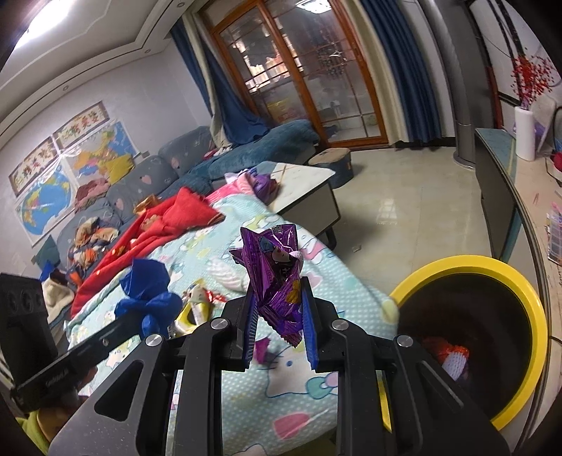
**More than 2 meters between the camera and the surface at (422, 172)?
A) No
B) Yes**
A)

**Camera distance of the surface at (423, 72)?
A) 0.65 meters
B) 1.06 meters**
B)

**Depth of the surface at (257, 106) from the viewer?
A) 3.76 meters
B) 2.51 meters**
B)

**For the surface at (159, 134) and the surface at (422, 73), which is farther from the camera?
A) the surface at (159, 134)
B) the surface at (422, 73)**
A)

**Report the depth value at the surface at (324, 189).
A) 0.90 meters
B) 1.89 meters
C) 0.21 meters
D) 0.43 meters**
A)

**Give an estimate of the distance between the surface at (239, 137) and the surface at (159, 134).
A) 1.38 meters
B) 2.13 meters**
A)

**Tell me how far it is between the surface at (422, 172) and the surface at (324, 189).
A) 2.28 meters
B) 1.50 meters
C) 0.98 meters
D) 3.46 meters**
C)

**What distance separates the surface at (257, 106) from the surface at (422, 73)?
A) 3.12 meters
B) 2.06 meters
C) 1.36 meters**
B)

